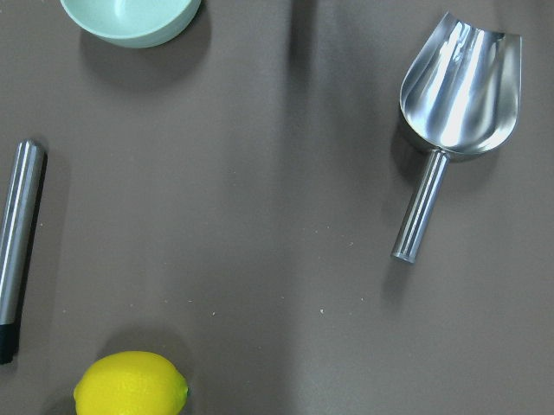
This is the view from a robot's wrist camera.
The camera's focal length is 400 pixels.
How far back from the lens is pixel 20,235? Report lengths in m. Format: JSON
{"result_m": 0.37}
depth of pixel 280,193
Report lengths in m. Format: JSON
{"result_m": 0.37}
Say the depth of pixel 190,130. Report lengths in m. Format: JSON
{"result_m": 0.39}
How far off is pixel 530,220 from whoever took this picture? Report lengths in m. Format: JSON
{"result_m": 0.35}
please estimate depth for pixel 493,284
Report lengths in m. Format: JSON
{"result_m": 0.35}
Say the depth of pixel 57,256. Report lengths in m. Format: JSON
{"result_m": 0.38}
